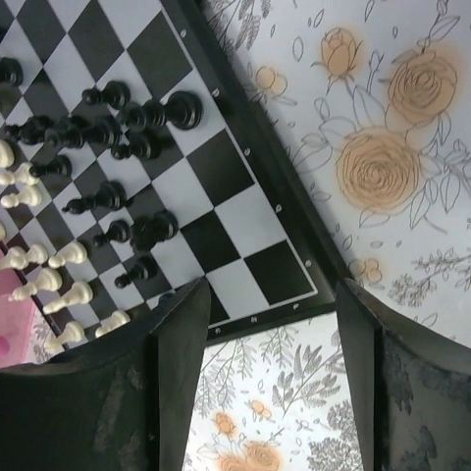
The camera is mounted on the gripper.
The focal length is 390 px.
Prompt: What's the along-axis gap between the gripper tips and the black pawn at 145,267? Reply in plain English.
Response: About 65 millimetres along the axis.

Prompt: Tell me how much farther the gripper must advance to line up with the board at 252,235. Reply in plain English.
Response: Roughly 53 millimetres.

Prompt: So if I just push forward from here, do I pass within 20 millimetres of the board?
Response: No.

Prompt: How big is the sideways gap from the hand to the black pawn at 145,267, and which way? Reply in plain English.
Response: Estimate: 81 millimetres to the left.

